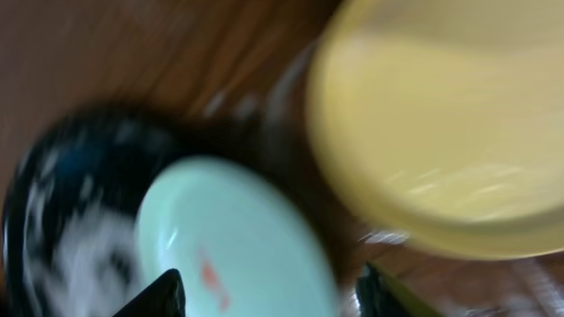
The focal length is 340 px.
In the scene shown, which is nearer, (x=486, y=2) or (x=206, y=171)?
(x=486, y=2)

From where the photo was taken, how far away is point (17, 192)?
1.207 ft

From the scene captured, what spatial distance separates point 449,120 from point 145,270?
273 mm

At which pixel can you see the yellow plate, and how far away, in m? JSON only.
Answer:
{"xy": [474, 119], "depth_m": 0.210}

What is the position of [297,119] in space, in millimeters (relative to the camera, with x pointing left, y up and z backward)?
(-11, 29, -251)

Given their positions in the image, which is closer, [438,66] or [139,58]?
[438,66]

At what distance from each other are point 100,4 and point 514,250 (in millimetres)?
377

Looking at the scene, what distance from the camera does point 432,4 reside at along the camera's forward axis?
209mm

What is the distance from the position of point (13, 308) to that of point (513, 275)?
515 mm

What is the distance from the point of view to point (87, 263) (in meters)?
0.344

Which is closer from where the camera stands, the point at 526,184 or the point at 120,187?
the point at 526,184

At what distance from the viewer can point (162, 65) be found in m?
0.288

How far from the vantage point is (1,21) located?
0.356 m

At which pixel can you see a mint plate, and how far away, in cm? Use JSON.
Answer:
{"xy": [236, 264], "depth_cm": 26.4}

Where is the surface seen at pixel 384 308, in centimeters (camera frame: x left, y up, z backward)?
(-2.3, -3.4, -7.6)

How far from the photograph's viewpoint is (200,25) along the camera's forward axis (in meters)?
0.270

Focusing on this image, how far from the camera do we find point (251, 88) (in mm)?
261

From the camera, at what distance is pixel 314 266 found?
0.250 meters

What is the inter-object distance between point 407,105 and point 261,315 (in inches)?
7.57
